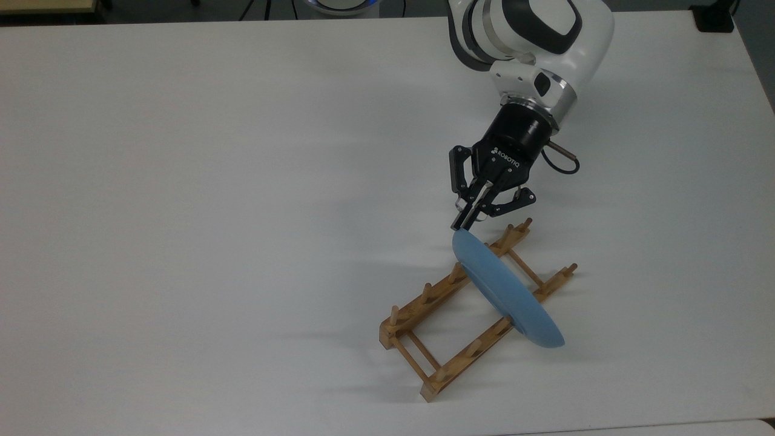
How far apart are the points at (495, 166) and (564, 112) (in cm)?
11.4
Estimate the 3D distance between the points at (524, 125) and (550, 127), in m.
0.058
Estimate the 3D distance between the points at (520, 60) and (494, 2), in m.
0.088
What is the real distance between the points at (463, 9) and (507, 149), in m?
0.221
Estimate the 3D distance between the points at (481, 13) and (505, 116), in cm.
14.3
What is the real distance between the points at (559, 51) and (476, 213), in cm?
23.2
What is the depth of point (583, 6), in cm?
70.8
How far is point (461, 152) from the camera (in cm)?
69.7
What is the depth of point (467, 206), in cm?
69.1
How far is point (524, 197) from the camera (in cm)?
70.0
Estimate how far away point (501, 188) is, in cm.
69.3
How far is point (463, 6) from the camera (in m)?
0.768
